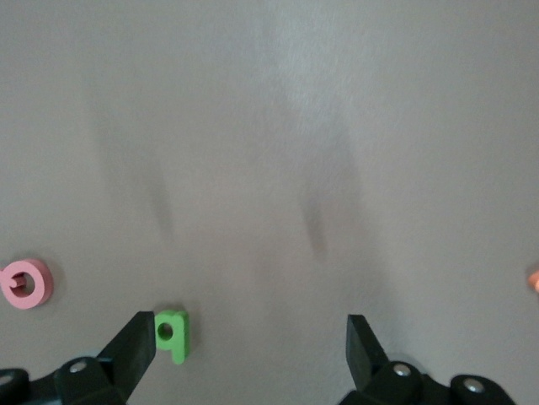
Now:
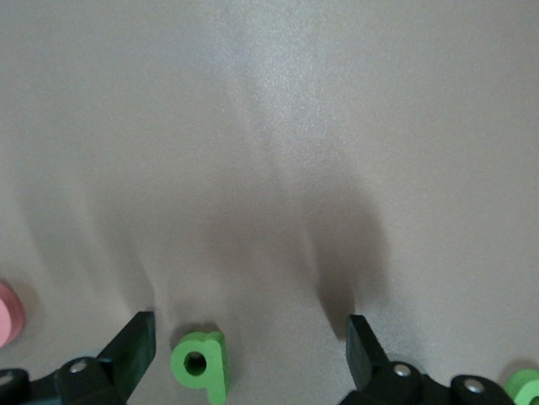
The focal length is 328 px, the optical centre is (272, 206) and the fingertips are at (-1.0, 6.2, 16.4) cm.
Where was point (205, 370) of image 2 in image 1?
[171, 337]
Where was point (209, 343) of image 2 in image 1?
[175, 318]
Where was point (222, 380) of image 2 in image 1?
[183, 345]
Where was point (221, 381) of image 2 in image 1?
[182, 346]
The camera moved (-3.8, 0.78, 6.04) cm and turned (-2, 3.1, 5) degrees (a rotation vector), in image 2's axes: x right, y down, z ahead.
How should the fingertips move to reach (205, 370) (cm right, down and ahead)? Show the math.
In image 1: (171, 337)
Lens distortion: small
Corrected for the turn = (171, 337) rotated by (2, -3.1, -5) degrees = (164, 335)
Shift in x = 164 − 205 = -41 px
Pixels from centre = 164 − 272 = -108 px
Depth = (focal length × move right − pixels from centre × move ahead) / shift = (328 × (-3.8) − (-108) × 6.04) / (-41) = (-1246.4 − (-652.32)) / (-41) = -594.08 / (-41) = 14.5 cm
Right of the camera = (x − centre x) × depth / focal length = (205 − 272) × 14.5 / 328 = -3.0 cm
Down from the camera = (y − centre y) × depth / focal length = (370 − 206) × 14.5 / 328 = 7.2 cm
From the fingertips = (right, down, depth) − fingertips = (-3.0, 7.2, 14.5) − (-1.0, 6.2, 16.4) = (-2.0, 1.0, -1.9) cm
Is that point where the fingertips would close? maybe
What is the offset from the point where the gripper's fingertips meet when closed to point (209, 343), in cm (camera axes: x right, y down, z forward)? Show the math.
In image 1: (175, 318)
Lens distortion: small
Corrected for the turn = (175, 318) rotated by (2, -3.1, -5) degrees = (166, 316)
Shift in x = 166 − 209 = -43 px
Pixels from centre = 166 − 272 = -106 px
Depth = (focal length × move right − pixels from centre × move ahead) / shift = (328 × (-3.8) − (-106) × 6.04) / (-43) = (-1246.4 − (-640.24)) / (-43) = -606.16 / (-43) = 14.1 cm
Right of the camera = (x − centre x) × depth / focal length = (209 − 272) × 14.1 / 328 = -2.7 cm
Down from the camera = (y − centre y) × depth / focal length = (343 − 206) × 14.1 / 328 = 5.9 cm
From the fingertips = (right, down, depth) − fingertips = (-2.7, 5.9, 14.1) − (-1.0, 6.2, 16.4) = (-1.7, -0.3, -2.3) cm
Is that point where the fingertips would close? yes
